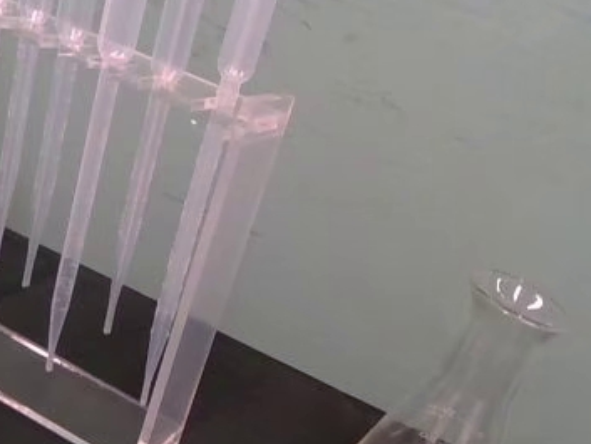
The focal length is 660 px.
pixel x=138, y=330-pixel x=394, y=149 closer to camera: pixel x=138, y=330
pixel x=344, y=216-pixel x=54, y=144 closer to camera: pixel x=54, y=144
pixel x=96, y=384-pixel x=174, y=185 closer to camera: pixel x=96, y=384
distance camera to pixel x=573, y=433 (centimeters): 64.5
